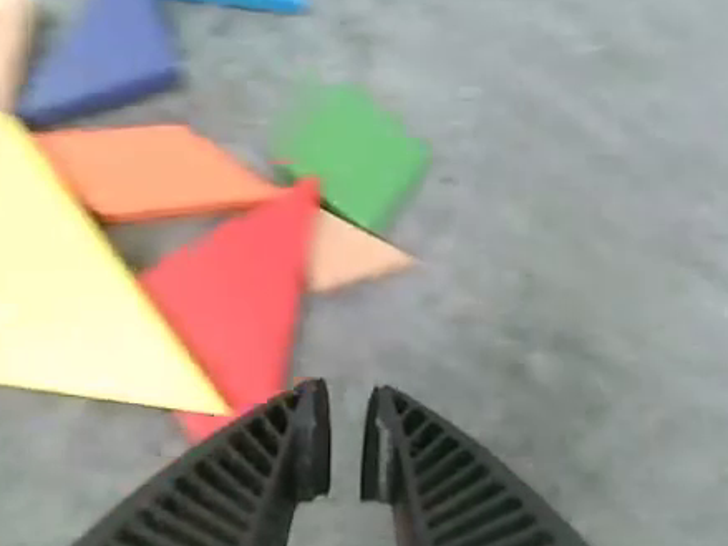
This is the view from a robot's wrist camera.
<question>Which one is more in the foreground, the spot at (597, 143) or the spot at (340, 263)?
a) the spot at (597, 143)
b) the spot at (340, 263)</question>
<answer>b) the spot at (340, 263)</answer>
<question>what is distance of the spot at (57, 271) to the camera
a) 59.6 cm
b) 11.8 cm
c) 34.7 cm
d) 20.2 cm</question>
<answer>d) 20.2 cm</answer>
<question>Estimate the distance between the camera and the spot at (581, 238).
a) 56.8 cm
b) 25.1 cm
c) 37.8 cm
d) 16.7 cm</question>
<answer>b) 25.1 cm</answer>
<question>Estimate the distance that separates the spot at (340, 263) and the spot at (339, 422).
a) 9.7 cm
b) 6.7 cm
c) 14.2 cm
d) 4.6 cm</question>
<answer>d) 4.6 cm</answer>
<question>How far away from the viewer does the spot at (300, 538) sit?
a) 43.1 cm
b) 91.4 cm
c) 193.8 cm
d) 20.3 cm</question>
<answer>d) 20.3 cm</answer>
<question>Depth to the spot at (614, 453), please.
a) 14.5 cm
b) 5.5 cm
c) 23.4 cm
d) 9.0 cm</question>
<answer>c) 23.4 cm</answer>
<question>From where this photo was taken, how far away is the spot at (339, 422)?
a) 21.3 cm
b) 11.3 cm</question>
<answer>a) 21.3 cm</answer>
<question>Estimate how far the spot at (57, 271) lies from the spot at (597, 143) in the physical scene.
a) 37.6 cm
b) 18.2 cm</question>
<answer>b) 18.2 cm</answer>
